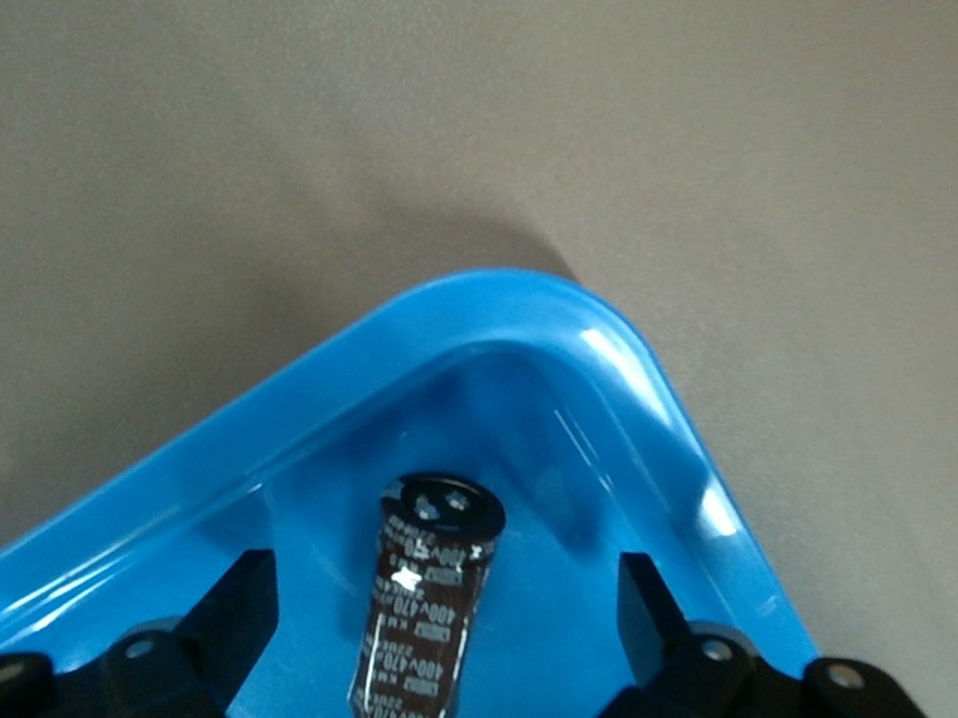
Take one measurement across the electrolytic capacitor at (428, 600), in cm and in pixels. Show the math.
Real span ≈ 2.3 cm
Edge pixels: (373, 591), (475, 608)
Span in the image = √((475 - 373)² + (608 - 591)²) = 103 px
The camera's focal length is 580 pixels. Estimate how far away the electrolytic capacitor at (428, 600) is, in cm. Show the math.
Depth = focal length · real span / span in the image = 580 · 2.3 / 103 = 13.0 cm
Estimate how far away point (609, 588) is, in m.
0.163
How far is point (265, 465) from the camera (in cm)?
11.9
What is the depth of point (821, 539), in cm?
16.2
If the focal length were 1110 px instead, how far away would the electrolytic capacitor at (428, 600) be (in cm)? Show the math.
Depth = focal length · real span / span in the image = 1110 · 2.3 / 103 = 24.8 cm
